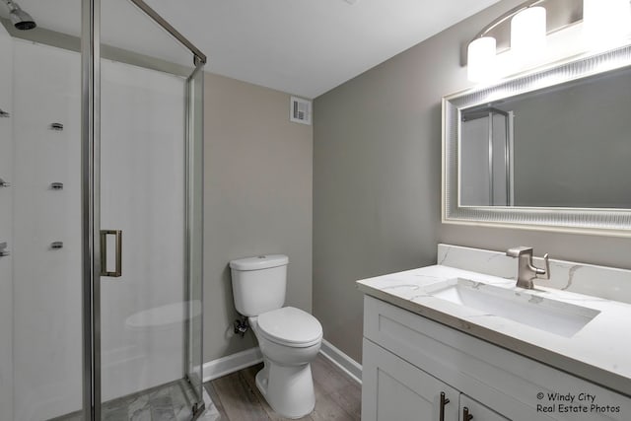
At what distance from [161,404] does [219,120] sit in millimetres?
1723

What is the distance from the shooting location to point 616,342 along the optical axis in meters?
0.66

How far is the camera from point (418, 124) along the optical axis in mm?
1586

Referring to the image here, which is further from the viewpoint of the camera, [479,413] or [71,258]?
[71,258]

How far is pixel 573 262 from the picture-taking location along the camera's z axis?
1048 mm

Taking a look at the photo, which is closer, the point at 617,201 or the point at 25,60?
the point at 617,201

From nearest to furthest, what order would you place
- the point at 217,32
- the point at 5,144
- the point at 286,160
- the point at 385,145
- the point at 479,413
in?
the point at 479,413
the point at 5,144
the point at 217,32
the point at 385,145
the point at 286,160

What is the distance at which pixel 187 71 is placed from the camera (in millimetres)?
1629

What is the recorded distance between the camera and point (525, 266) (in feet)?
3.50

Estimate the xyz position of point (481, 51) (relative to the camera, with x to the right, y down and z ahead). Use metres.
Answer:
(0.70, -0.67, 1.21)

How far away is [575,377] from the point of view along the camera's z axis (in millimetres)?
603

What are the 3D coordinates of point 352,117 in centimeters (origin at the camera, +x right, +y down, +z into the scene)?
(26, -65, 201)

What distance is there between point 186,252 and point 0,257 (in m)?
0.76

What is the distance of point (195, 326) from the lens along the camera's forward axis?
1.74 meters

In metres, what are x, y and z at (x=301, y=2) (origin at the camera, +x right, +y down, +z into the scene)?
(-0.06, -0.94, 1.28)

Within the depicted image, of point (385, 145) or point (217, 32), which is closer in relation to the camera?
point (217, 32)

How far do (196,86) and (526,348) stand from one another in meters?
1.91

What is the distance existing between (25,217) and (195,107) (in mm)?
978

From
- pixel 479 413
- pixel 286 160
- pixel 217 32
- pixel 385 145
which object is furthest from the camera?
pixel 286 160

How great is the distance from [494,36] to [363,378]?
157 centimetres

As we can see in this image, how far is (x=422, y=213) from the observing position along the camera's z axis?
1.58 meters

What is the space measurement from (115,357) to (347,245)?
145cm

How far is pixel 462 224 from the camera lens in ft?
4.55
